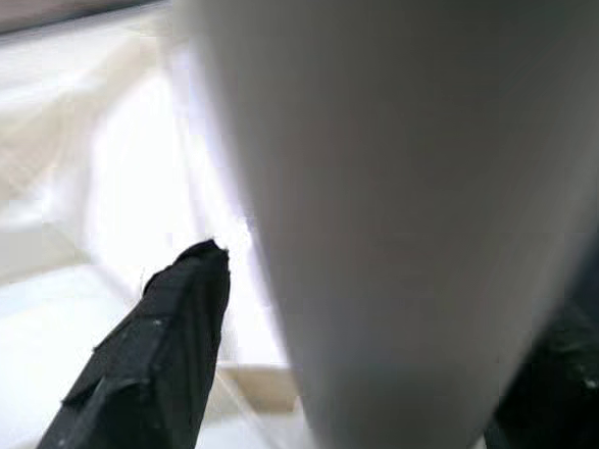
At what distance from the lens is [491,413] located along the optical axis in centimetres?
6.9

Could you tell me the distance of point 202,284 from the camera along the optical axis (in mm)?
78

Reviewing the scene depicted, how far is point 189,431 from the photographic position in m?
0.07

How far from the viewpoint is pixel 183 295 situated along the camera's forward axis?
7.2 cm

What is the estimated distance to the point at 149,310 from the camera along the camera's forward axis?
0.07 meters

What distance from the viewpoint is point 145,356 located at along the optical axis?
0.06 meters

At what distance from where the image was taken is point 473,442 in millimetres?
72

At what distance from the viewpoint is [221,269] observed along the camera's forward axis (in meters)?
0.10
